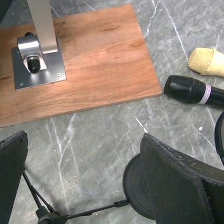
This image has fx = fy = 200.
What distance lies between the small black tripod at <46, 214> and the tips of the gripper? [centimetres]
17.6 cm.
